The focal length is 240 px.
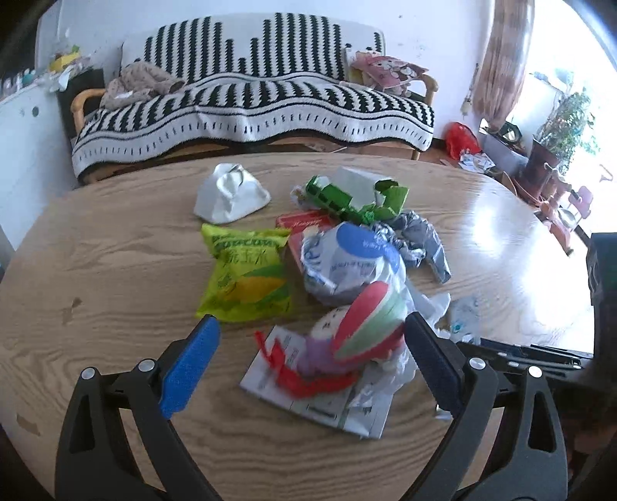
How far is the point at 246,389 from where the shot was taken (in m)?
0.131

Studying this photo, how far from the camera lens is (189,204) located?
279 millimetres

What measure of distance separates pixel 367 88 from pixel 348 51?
42.1cm

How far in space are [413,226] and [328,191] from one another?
0.343 feet

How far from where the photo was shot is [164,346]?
0.508 feet

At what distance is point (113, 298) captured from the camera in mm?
173

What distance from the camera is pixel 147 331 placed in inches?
6.31

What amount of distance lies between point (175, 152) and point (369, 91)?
0.835 metres

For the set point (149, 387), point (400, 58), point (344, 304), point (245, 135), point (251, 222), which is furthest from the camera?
point (400, 58)

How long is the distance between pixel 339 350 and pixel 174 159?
3.020 ft

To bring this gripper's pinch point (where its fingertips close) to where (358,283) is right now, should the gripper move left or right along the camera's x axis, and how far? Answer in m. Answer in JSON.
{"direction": "right", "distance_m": 0.032}

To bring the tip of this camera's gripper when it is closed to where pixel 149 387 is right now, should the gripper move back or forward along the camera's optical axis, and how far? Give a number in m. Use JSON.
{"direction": "back", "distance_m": 0.077}

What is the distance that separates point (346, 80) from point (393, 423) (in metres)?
1.473

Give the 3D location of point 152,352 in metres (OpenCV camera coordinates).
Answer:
(-0.128, 0.084, 0.149)

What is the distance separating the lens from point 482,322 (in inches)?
7.63

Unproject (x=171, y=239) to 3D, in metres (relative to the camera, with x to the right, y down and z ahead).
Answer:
(-0.154, -0.012, 0.234)

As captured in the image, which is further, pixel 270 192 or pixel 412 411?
pixel 270 192

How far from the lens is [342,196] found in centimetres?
23.3

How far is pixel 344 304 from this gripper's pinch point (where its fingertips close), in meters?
0.036

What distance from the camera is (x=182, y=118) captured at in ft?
2.148

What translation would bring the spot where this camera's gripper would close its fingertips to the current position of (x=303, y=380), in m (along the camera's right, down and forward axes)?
(-0.003, 0.046, 0.001)

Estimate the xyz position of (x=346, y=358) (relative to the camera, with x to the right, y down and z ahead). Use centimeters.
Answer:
(2.0, 5.6, 11.3)

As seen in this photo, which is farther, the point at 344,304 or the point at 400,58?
the point at 400,58

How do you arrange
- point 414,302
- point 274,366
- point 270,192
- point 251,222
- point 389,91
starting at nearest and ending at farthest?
point 274,366 → point 414,302 → point 251,222 → point 270,192 → point 389,91

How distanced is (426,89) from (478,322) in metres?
1.175

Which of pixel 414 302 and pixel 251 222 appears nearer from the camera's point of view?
pixel 414 302

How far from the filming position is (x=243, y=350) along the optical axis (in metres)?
0.165
